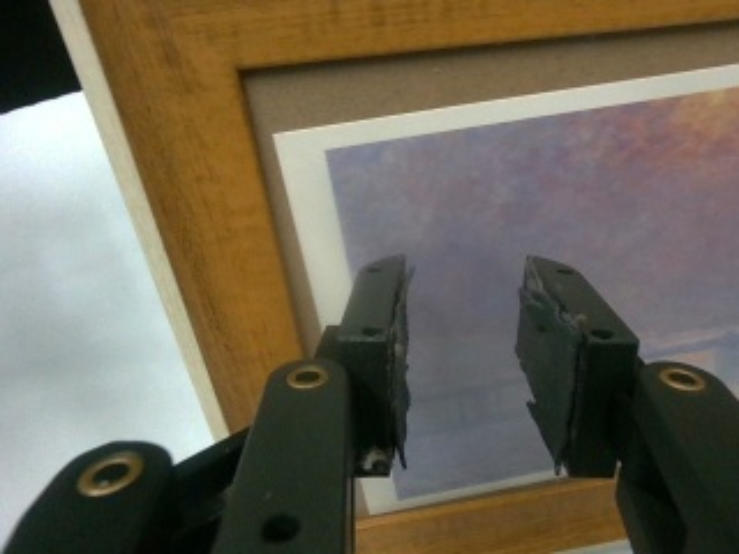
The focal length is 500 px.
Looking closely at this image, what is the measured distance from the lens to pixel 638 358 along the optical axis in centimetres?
7.2

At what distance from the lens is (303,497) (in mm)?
52

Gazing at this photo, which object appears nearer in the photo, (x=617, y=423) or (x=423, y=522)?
(x=617, y=423)

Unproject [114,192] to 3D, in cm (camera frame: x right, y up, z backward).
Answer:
(-16.8, 5.6, -34.8)

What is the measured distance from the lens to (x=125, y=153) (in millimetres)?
87

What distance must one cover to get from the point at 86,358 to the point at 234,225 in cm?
21.2

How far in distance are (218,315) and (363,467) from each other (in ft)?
0.14

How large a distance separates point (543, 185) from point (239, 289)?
69 millimetres

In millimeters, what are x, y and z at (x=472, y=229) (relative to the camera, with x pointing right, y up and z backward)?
(24, 11, -116)

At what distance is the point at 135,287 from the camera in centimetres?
29.2

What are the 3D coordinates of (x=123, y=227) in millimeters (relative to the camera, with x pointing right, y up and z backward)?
(-151, 31, -325)

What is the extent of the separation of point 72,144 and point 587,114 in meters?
0.40

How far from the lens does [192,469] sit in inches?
2.64

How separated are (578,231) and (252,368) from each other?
0.09 m

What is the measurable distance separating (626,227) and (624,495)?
0.07 meters

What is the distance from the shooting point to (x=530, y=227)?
118 mm

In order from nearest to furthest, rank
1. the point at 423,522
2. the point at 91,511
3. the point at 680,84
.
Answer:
the point at 91,511 → the point at 680,84 → the point at 423,522

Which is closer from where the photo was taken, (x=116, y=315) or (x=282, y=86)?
(x=282, y=86)

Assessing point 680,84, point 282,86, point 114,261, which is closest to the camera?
point 282,86

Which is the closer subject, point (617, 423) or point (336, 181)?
point (617, 423)

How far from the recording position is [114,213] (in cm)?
33.4

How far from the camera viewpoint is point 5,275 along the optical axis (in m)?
0.31

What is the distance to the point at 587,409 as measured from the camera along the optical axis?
0.07 meters
